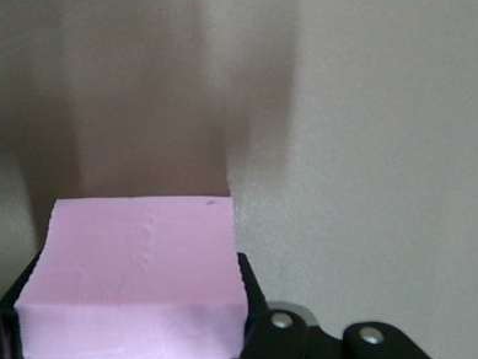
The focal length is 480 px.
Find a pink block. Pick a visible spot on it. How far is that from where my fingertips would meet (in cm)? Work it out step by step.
Where the fingertips would meet: pixel (141, 292), depth ~ 16.4 cm
Pink block: pixel (130, 306), depth ~ 11.8 cm
Ahead = object depth - fingertip depth = 11.8 - 16.4 = -4.6 cm
Right of the fingertips ~ 0.0 cm
Down from the fingertips ~ -1.4 cm
Total distance = sqrt(ahead**2 + right**2 + down**2) = sqrt((-4.6)**2 + 0.0**2 + (-1.4)**2) = 4.8 cm
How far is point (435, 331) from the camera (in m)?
0.191
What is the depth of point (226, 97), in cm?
15.9
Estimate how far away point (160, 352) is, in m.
0.122
